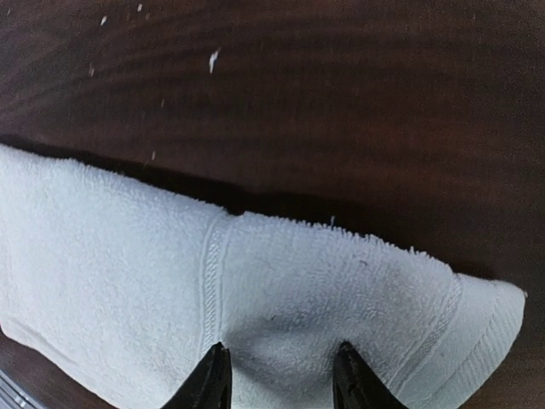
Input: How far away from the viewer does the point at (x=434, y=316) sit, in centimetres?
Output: 7.8 centimetres
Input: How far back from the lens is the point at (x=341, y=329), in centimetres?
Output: 8.4 centimetres
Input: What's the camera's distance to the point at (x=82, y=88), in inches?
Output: 4.0 inches
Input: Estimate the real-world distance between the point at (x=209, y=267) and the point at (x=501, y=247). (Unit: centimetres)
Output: 10.2 centimetres
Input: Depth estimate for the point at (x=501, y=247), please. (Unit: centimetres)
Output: 7.9 centimetres
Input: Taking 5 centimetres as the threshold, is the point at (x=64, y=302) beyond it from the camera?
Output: yes
